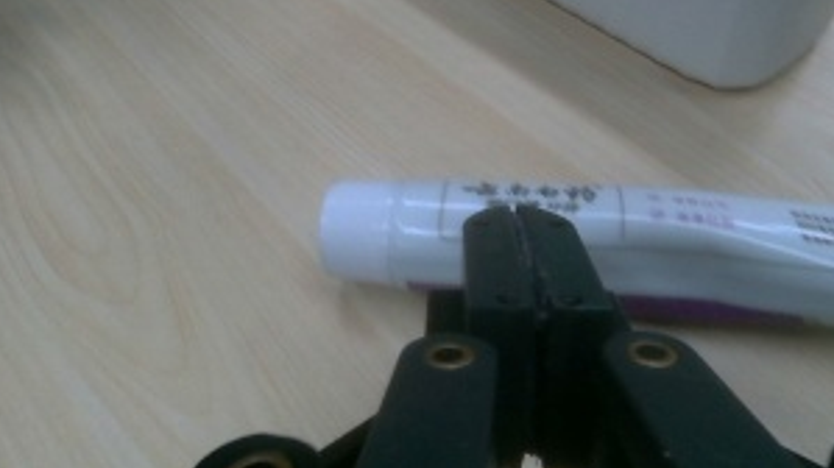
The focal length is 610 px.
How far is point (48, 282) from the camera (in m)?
0.18
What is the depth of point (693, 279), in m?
0.15
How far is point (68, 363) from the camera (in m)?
0.17
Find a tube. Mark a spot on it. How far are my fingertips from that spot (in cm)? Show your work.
Where the fingertips would meet: pixel (503, 261), depth ≈ 11.2 cm
Tube: pixel (734, 252), depth ≈ 14.2 cm
Ahead = object depth - fingertip depth = 14.2 - 11.2 = 3.0 cm
Right of the fingertips ≈ 5.7 cm
Down from the fingertips ≈ 0.0 cm
Straight-line distance = sqrt(ahead^2 + right^2 + down^2) = sqrt(3.0^2 + 5.7^2 + 0.0^2) = 6.4 cm
